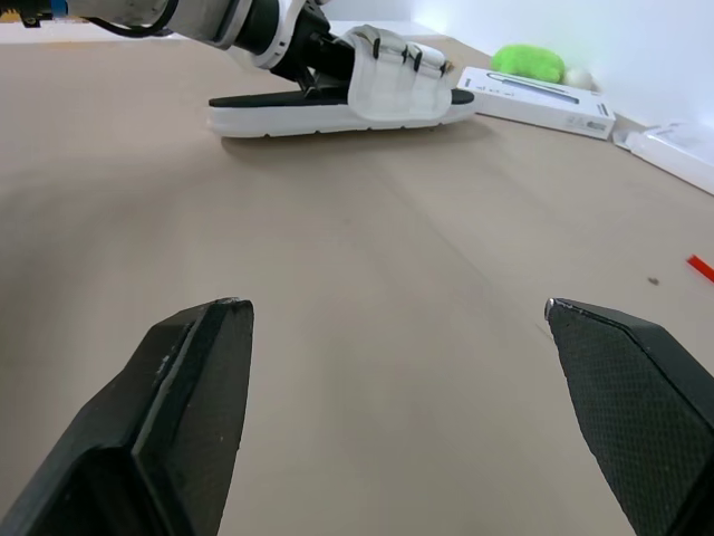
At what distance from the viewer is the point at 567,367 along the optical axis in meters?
0.094

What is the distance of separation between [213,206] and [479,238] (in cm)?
18.9

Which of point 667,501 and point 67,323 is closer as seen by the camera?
point 667,501

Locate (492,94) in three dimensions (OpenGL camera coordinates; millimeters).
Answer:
(146, 192, -475)

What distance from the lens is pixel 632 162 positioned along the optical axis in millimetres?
446

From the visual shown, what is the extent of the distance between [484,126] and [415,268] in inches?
10.48

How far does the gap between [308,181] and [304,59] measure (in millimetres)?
105

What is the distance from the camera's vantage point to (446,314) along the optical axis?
0.249m

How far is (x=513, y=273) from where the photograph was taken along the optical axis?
284mm

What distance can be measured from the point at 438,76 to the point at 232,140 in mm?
189

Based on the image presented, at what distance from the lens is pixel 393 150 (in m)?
0.393

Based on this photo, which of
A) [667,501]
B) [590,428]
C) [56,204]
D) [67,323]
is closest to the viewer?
[667,501]

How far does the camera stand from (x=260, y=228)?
0.292 metres

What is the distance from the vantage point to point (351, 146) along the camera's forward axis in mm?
387

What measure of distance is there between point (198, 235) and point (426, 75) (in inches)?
9.34

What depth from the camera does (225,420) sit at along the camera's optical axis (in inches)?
2.96

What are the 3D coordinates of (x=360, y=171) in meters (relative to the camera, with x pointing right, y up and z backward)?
(0.001, 0.081, -0.358)

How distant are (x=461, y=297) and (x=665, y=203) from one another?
0.839ft

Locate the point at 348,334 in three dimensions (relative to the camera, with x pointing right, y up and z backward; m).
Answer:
(-0.006, -0.034, -0.232)

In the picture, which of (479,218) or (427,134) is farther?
(427,134)

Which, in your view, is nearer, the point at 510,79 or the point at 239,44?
the point at 239,44

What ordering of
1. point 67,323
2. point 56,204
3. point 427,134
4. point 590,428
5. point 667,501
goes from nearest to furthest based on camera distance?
point 667,501
point 590,428
point 67,323
point 56,204
point 427,134

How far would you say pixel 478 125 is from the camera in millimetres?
470
